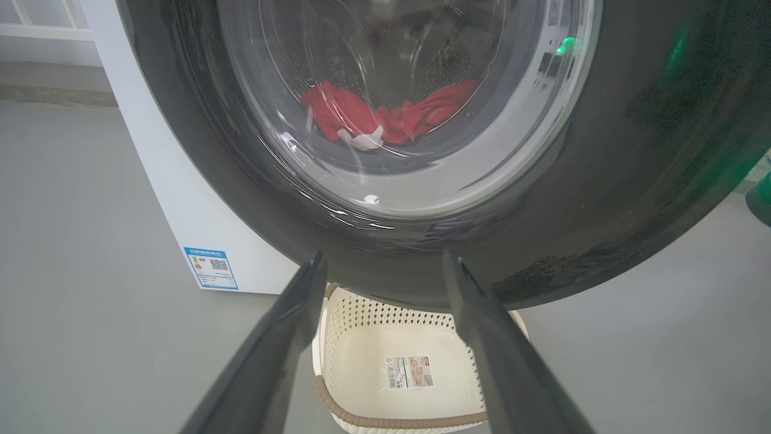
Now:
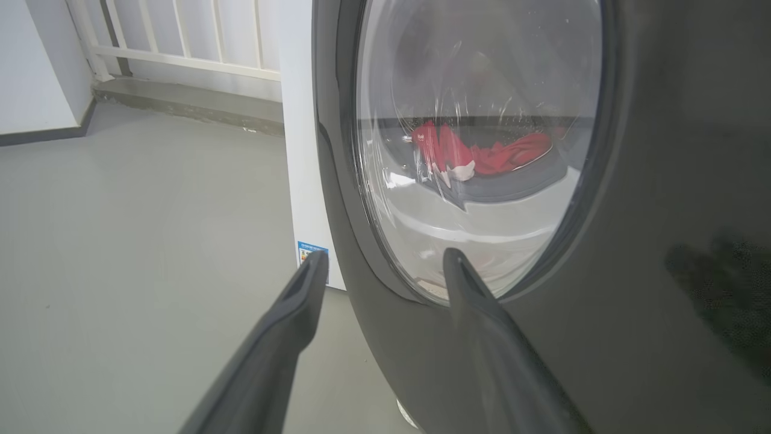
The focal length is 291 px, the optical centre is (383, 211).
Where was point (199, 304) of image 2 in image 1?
[76, 341]
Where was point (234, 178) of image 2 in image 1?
[114, 173]
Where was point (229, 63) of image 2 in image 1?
[84, 28]
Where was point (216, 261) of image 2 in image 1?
[95, 282]
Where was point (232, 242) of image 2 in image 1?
[115, 255]
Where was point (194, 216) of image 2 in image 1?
[62, 228]
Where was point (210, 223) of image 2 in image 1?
[84, 234]
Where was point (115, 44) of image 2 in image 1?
out of view
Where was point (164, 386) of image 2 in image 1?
out of view
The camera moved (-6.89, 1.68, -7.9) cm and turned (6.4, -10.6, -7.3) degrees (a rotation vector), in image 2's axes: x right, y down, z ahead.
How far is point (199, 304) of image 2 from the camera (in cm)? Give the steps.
Same point in image 1: (76, 341)
Lens distortion: too large to triangulate
Depth by eye ≈ 62.2 cm
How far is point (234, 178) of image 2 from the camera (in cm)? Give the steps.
Same point in image 1: (114, 173)
Lens distortion: too large to triangulate
Depth by eye ≈ 100.4 cm
